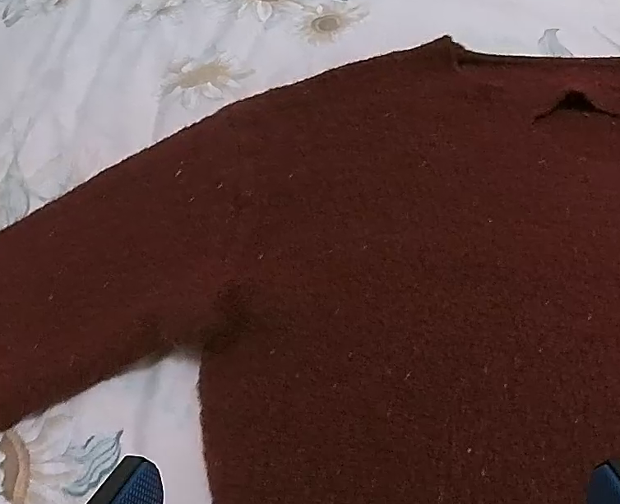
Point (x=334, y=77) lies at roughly 35.5cm from the camera.
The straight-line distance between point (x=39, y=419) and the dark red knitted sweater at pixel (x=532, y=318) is 29.2cm.
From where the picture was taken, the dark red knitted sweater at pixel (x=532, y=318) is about 24.0cm away.
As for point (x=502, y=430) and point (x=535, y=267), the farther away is point (x=535, y=267).
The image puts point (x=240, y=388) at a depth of 25.4cm.
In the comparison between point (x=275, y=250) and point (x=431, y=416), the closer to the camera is point (x=431, y=416).
